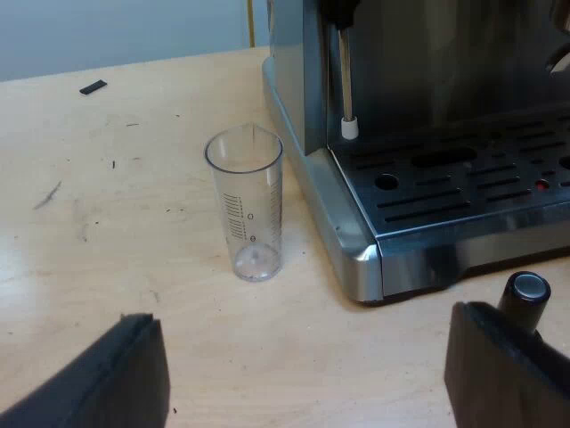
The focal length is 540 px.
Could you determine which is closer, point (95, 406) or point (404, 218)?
point (95, 406)

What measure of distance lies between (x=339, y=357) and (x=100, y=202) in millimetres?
267

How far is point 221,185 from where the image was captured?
352 mm

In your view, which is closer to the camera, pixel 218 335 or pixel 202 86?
pixel 218 335

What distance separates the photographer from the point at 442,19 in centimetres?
40.3

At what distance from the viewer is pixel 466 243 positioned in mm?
378

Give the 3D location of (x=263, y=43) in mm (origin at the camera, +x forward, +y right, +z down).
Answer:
(1121, -60, -381)

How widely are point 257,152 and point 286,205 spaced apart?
113 mm

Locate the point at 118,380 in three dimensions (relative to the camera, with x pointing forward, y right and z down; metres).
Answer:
(0.092, -0.029, 0.026)

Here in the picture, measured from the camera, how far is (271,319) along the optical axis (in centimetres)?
39.8

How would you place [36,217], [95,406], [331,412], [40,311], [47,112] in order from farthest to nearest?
[47,112]
[36,217]
[40,311]
[331,412]
[95,406]

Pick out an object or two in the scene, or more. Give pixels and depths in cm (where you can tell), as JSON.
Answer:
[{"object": "espresso machine", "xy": [419, 133], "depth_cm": 46.1}, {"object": "clear measuring glass", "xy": [247, 202]}, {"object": "black knob", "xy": [526, 299], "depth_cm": 32.0}, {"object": "small black scrap", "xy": [93, 86], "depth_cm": 64.7}]

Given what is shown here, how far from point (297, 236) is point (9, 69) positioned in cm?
87.2

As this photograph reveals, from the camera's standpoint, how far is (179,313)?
0.405 meters

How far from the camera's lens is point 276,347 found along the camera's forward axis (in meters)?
0.381

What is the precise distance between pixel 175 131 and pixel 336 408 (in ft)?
1.151

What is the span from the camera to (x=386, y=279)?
1.224 feet

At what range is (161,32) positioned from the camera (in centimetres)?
107.9
